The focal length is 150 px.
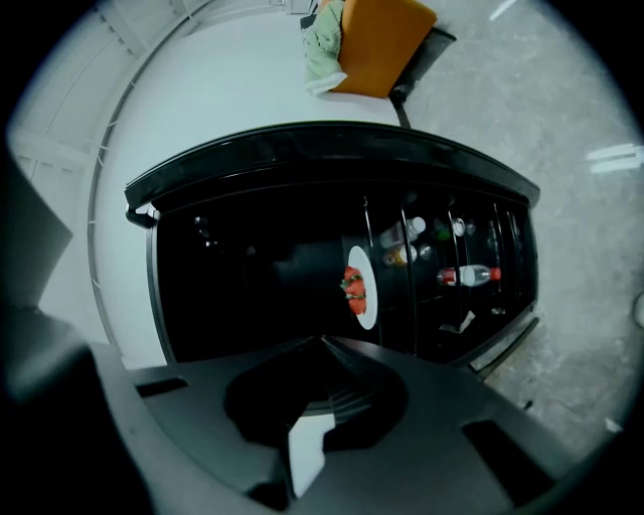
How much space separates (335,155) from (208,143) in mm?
154

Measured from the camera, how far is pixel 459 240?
1.392 feet

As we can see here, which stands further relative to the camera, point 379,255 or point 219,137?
point 379,255

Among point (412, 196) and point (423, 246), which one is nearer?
point (412, 196)

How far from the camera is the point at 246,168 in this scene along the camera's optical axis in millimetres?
155

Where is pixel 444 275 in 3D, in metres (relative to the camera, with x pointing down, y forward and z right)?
(0.064, 0.463, 0.437)

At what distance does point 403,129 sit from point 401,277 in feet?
1.499

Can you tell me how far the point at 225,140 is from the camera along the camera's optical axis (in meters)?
0.133

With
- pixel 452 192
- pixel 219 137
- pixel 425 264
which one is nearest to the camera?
pixel 219 137

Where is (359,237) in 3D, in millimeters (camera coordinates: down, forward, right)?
(-63, 476, 117)

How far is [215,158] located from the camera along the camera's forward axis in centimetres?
14.0

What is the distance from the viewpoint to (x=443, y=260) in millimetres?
501

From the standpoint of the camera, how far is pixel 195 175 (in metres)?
0.145

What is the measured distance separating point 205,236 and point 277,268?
26.5cm

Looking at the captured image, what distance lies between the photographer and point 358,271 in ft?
0.944

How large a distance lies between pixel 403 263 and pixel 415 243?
76 millimetres

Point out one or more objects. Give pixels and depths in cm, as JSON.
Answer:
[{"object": "plate", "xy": [368, 291], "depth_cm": 25.7}]

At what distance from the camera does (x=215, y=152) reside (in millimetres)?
137
